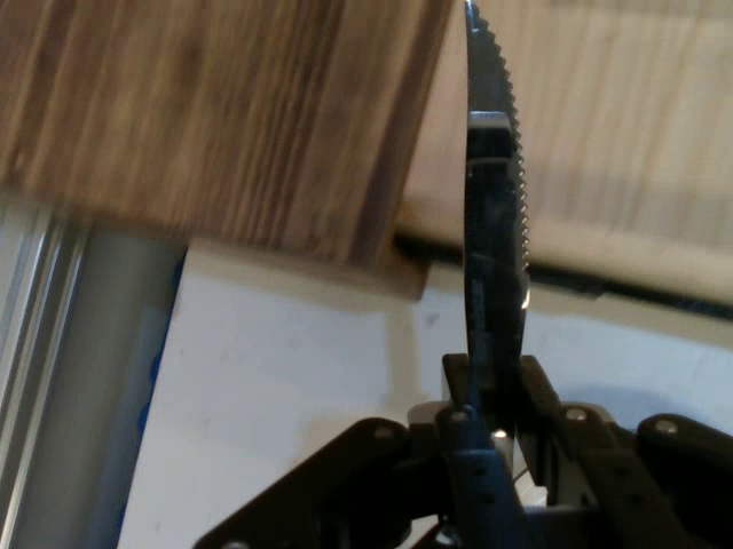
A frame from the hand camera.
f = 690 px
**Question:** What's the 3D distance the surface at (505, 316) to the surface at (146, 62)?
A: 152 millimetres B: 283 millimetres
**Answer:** B

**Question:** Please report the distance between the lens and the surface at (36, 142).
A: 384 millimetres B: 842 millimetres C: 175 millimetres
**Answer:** A

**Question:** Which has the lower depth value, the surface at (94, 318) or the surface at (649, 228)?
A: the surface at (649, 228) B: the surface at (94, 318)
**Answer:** A

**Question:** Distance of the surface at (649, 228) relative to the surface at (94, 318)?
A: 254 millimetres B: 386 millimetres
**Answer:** B

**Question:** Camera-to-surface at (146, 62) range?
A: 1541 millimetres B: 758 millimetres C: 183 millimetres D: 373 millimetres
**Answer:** D

